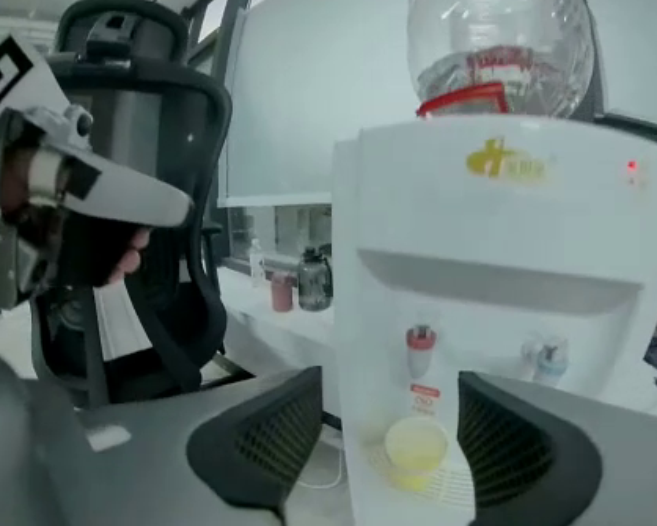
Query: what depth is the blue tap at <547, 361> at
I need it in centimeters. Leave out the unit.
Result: 11.6
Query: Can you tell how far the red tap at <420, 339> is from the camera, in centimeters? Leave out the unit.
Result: 21.6
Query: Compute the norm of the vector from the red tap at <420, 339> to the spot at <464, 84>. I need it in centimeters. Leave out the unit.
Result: 25.9
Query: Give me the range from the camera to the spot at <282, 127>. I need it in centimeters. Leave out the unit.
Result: 105.4
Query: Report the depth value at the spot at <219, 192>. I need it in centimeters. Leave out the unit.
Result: 141.7
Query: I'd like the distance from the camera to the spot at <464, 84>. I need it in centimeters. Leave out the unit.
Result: 17.0
